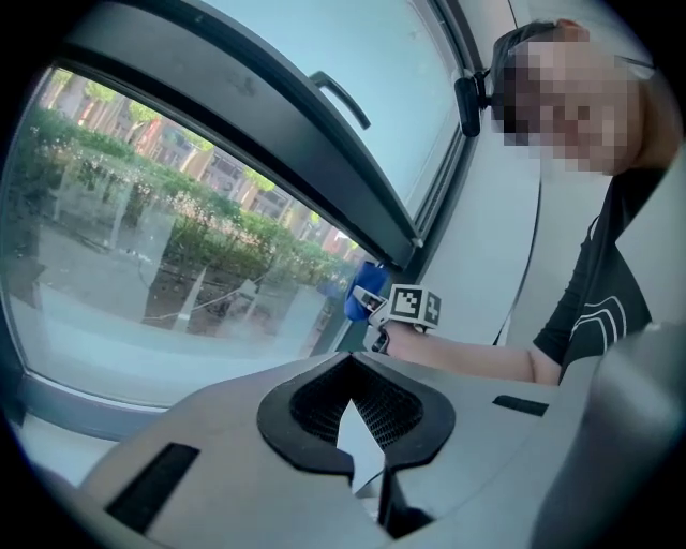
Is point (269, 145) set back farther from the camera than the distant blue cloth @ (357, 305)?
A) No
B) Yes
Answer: A
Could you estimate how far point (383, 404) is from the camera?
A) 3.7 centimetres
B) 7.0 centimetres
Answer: B
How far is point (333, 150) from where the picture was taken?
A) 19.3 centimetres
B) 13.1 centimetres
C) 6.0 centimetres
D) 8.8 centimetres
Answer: A
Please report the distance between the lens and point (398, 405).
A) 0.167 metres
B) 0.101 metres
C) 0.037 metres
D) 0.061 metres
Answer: D
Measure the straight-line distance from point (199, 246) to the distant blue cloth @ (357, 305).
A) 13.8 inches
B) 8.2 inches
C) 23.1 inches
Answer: A
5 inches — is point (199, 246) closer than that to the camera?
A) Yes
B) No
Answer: B
